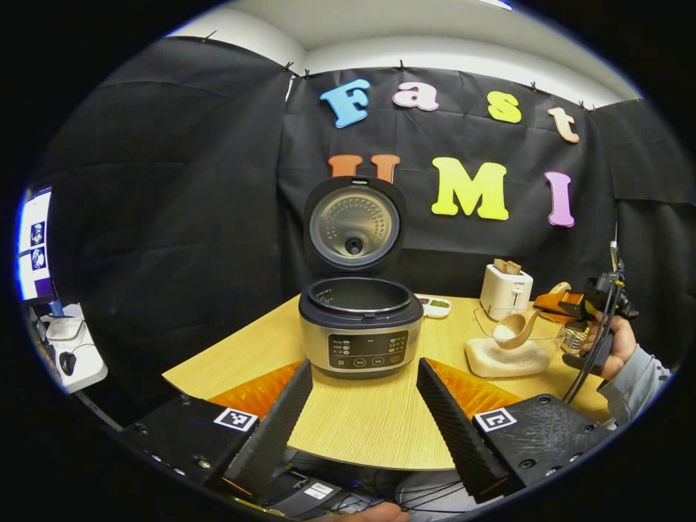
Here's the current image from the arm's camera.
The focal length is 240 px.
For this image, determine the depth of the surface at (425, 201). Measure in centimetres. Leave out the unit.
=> 89.4
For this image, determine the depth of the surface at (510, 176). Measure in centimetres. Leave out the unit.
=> 76.9
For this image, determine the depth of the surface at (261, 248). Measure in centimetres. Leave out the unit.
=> 97.6
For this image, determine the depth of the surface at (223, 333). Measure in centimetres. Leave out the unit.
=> 83.5
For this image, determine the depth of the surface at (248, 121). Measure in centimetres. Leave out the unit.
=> 78.1
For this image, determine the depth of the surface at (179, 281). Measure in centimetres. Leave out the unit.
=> 67.8
